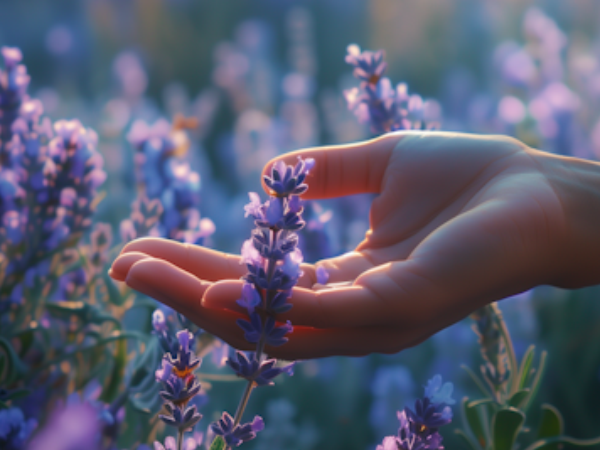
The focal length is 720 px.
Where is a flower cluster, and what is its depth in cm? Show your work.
Position in the image: (270, 268)
Endpoints: (255, 385), (285, 164)
Size in pixels = √((285 - 255)² + (385 - 164)²) = 223 px
Real size ≈ 8.3 cm
Distance = focal length × real size / size in pixels = 720 × 8.3 / 223 = 26.8 cm
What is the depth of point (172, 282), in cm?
29.8
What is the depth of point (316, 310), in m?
0.293
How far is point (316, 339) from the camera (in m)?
0.308
